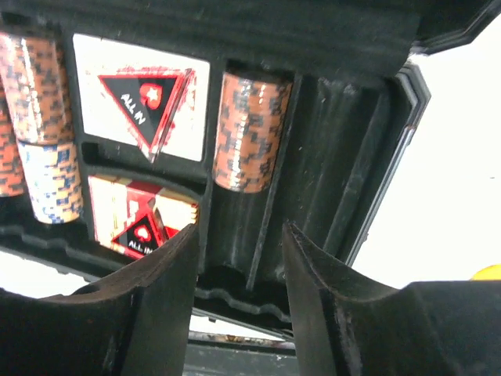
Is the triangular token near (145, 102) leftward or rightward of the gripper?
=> left
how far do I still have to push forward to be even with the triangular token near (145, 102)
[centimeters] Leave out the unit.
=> 8.5
